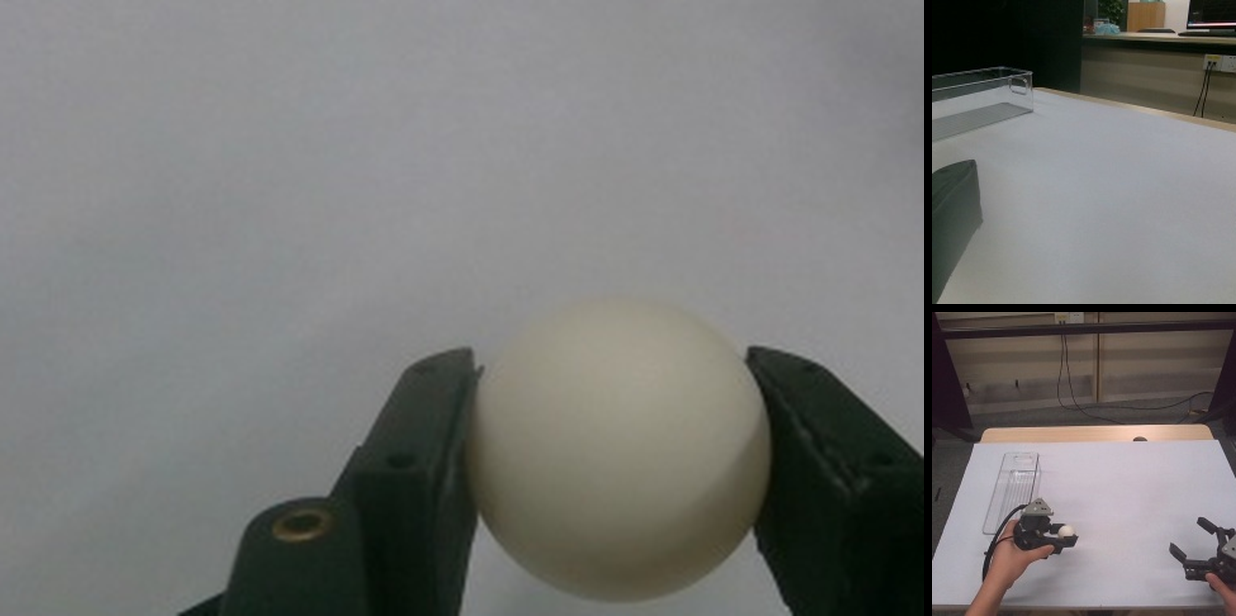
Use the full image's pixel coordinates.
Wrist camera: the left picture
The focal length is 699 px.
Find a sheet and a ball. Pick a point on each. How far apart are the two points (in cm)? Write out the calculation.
Sheet: pixel (264, 220), depth ≈ 19.7 cm
Ball: pixel (617, 444), depth ≈ 7.0 cm
Difference across the image ≈ 9.9 cm
Depth difference = 19.7 - 7.0 = 12.7 cm
Distance = √(difference across the image² + depth difference²) = √(9.9² + 12.7²) = 16.1 cm
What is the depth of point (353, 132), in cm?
22.1
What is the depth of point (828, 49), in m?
0.311
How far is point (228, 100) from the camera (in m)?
0.215
